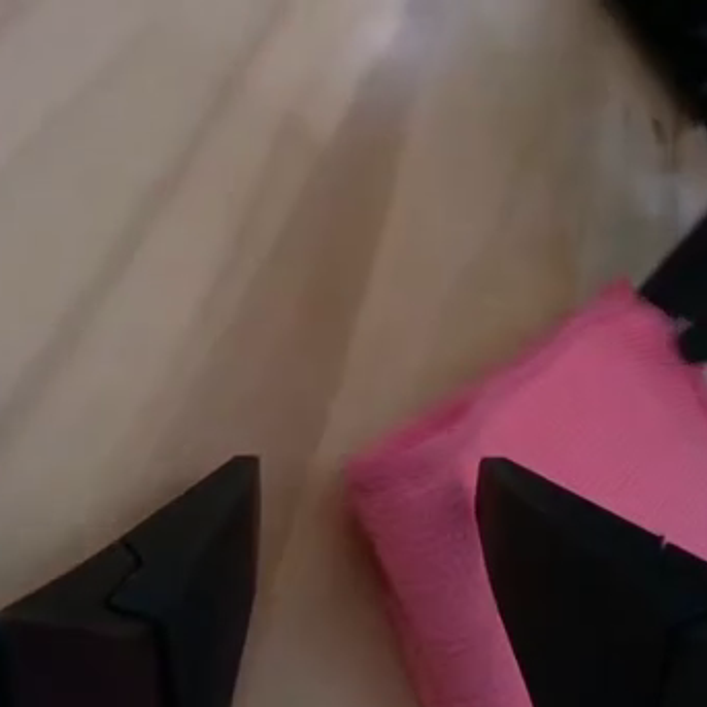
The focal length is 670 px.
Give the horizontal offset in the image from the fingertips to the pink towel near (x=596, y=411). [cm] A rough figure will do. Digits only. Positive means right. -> +6
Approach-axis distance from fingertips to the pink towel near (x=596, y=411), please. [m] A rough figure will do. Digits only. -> 0.06
